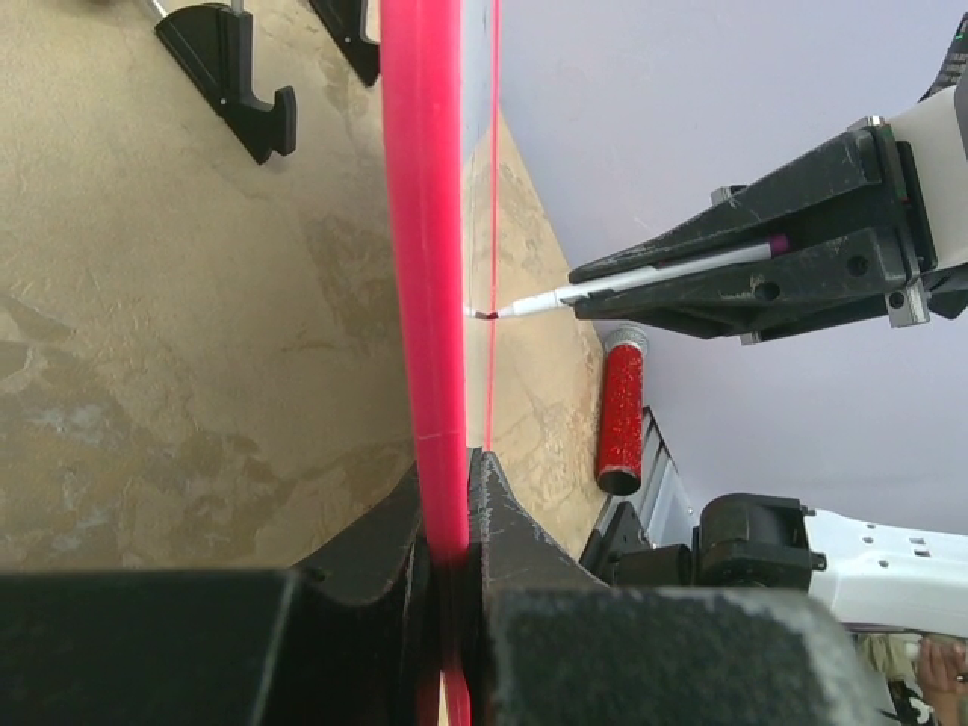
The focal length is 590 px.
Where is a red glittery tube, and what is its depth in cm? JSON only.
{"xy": [626, 344], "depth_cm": 66.4}
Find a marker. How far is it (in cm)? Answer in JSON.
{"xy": [643, 276], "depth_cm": 25.1}
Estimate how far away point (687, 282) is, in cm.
23.9
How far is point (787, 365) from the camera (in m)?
0.65
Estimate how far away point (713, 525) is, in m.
0.42
